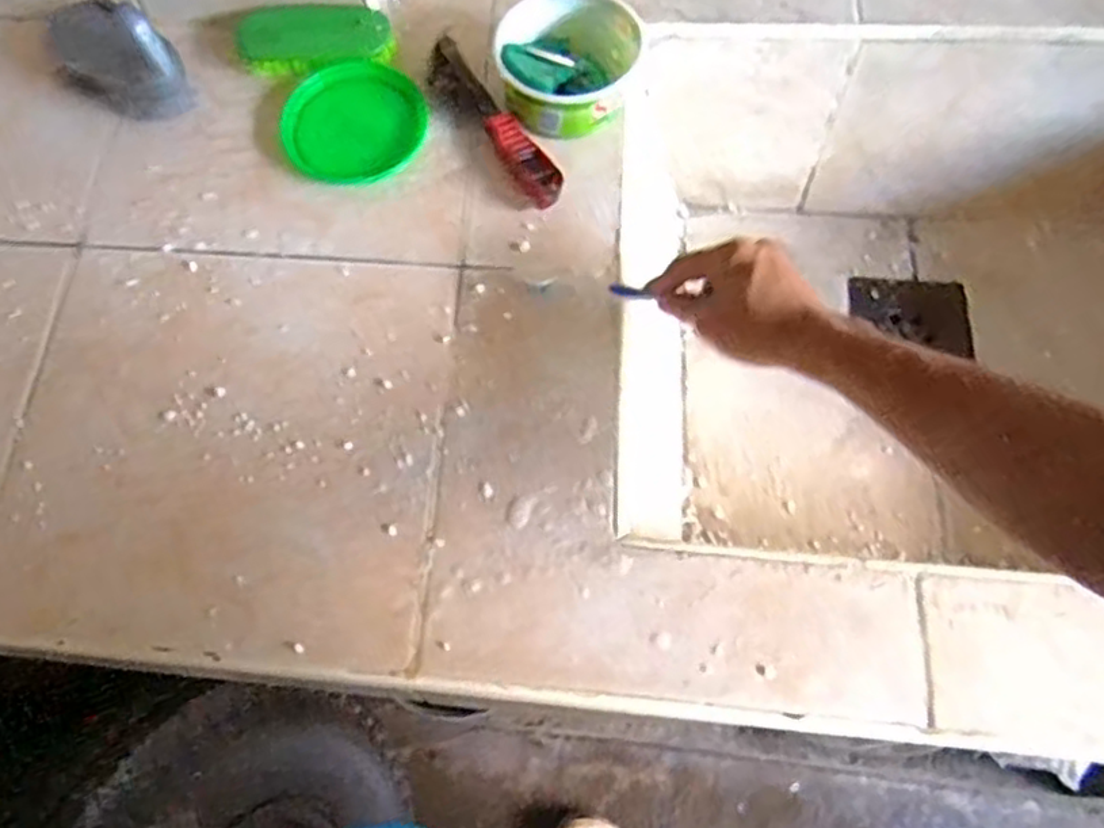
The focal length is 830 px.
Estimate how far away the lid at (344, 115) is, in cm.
65.2
